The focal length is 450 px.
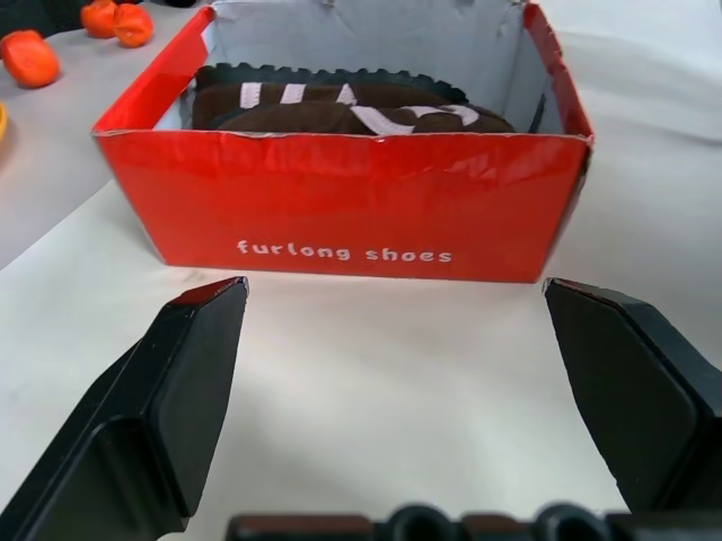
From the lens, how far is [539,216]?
18.0 cm

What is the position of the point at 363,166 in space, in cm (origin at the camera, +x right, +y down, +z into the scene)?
(0.1, -3.9, 16.7)

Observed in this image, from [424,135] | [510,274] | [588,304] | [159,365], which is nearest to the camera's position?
[159,365]

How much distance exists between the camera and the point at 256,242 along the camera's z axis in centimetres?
20.4

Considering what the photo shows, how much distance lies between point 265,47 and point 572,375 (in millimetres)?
274

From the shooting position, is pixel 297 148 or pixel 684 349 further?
pixel 297 148

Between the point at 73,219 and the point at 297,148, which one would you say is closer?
the point at 297,148

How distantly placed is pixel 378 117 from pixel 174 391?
7.55 inches

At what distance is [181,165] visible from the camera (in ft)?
0.572

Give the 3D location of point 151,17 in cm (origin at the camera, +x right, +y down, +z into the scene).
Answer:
(-21.1, -25.5, 44.3)

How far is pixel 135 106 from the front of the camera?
0.195 metres

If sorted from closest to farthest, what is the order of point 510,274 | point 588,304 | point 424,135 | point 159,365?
point 159,365 < point 588,304 < point 424,135 < point 510,274

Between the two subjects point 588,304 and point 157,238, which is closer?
point 588,304

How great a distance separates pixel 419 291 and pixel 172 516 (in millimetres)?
158

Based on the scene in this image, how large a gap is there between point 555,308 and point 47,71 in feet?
1.388

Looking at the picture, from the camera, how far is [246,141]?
6.43 inches

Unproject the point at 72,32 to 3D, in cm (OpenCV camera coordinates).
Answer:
(-29.3, -24.3, 44.6)

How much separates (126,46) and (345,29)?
10.77 inches

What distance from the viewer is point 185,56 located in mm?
241

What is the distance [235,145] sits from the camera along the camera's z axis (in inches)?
6.49

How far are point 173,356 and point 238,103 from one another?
0.704 feet

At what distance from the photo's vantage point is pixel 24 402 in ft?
0.596

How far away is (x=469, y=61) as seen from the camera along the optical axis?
280mm
